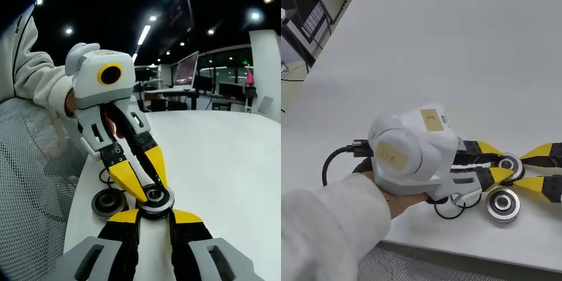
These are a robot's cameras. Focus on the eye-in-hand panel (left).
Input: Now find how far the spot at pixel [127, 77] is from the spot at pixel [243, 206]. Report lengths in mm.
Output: 214
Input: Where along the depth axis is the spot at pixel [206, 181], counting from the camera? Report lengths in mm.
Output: 156
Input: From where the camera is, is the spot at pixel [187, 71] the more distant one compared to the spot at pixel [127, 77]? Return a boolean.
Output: true
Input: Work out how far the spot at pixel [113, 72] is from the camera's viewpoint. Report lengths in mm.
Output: 117
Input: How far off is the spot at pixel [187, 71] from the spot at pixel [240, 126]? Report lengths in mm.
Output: 464
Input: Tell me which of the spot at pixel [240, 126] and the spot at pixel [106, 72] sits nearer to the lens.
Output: spot at pixel [106, 72]
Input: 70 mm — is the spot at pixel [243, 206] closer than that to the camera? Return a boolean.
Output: false
